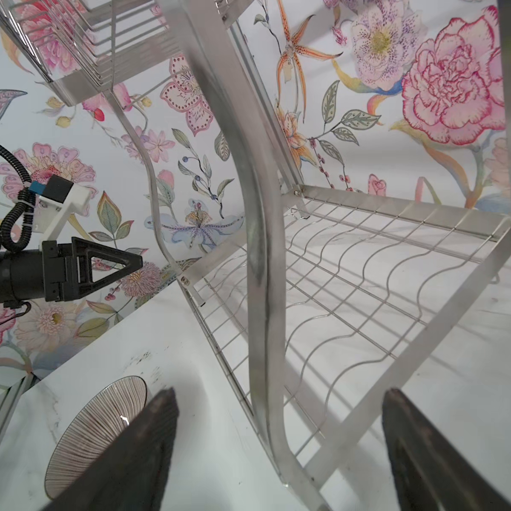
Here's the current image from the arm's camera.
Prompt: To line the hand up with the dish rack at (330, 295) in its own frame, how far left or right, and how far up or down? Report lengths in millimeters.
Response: Right: 78mm, down: 147mm.

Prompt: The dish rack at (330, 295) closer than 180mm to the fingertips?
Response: No.

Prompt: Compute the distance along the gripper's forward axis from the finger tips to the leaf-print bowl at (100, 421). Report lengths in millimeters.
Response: 157mm.

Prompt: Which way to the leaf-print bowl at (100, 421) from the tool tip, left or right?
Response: Left.

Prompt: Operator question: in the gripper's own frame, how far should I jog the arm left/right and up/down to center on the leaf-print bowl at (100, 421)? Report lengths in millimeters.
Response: Left: 210mm, down: 250mm.

